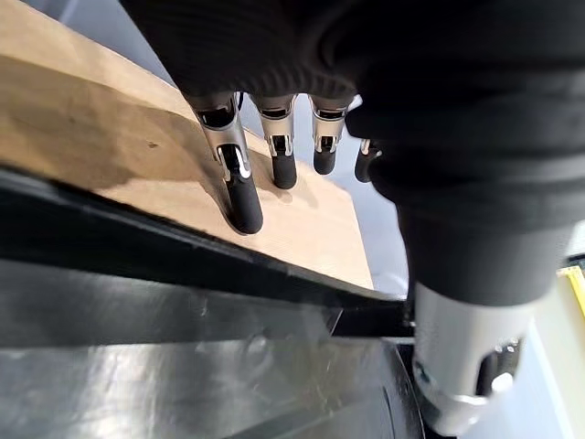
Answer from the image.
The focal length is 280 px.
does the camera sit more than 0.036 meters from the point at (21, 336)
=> yes
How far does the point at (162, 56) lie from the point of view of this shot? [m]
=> 0.076 meters
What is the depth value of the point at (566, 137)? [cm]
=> 4.4 centimeters
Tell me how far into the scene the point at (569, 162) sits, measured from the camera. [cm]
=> 4.5 centimeters
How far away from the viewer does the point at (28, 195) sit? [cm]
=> 7.2 centimeters
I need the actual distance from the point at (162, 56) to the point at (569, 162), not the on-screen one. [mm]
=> 92 millimeters
